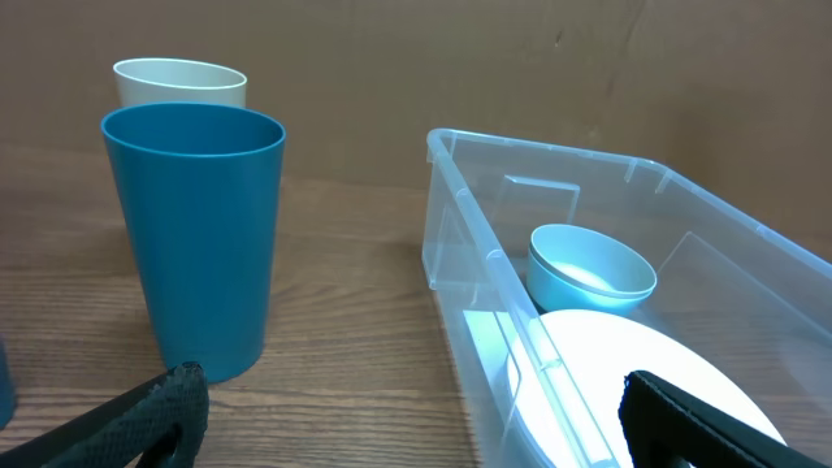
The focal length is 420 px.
Say someone nudges the container located at column 737, row 303 straight toward the middle of the picture. Would it slide right or left?
Left.
In a left-to-right scan of the image, is the blue cup located at column 217, row 209 met after or before the midpoint?
Before.
